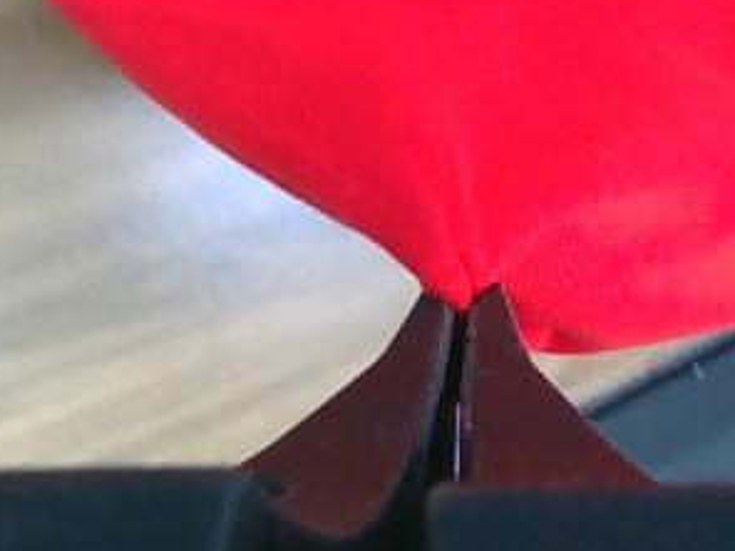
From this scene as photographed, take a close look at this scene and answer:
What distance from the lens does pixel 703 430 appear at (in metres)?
0.441

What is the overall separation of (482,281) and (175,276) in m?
0.175

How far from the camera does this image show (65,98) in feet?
0.917

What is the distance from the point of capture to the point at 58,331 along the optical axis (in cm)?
29.7

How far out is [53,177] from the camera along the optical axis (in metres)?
0.284

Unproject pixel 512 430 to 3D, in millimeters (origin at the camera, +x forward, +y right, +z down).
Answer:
(87, 13, 14)

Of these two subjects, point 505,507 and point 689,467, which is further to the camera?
point 689,467

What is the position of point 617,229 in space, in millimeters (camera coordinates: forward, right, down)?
(167, 44, -8)

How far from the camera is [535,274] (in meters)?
0.157

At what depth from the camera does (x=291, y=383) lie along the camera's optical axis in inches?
13.25

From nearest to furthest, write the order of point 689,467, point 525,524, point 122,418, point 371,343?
point 525,524, point 122,418, point 371,343, point 689,467

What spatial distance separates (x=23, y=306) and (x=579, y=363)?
213 millimetres

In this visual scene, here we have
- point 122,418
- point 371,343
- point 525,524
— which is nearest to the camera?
point 525,524

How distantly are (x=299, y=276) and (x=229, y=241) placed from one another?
0.027 metres

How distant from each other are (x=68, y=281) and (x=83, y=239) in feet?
0.042

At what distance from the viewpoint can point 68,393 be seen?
30.3 cm

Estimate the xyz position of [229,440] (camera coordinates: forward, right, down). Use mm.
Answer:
(332, -43, 53)

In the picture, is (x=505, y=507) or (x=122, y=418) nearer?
(x=505, y=507)

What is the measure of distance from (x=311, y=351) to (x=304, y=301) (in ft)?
0.059

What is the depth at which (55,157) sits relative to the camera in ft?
0.927

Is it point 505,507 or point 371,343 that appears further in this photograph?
point 371,343

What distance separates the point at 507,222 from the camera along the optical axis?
6.20 inches

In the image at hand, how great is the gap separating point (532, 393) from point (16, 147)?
0.218 meters
